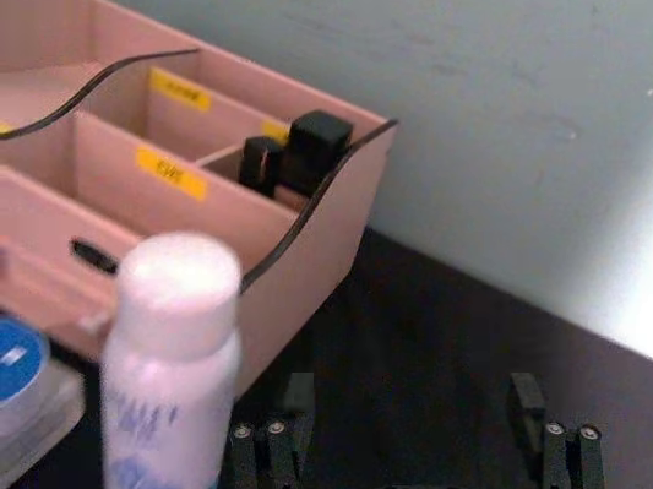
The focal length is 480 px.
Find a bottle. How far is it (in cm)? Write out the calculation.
Location: (166, 396)
Opposite edges: (101, 380), (235, 380)
Size in the image = 235 - 101 = 134 px
Actual size ~ 4.2 cm
Distance = focal length * actual size / size in the image = 480 * 4.2 / 134 = 15.0 cm
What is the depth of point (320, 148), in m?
0.263
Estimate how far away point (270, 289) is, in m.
0.248
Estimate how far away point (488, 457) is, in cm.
30.0
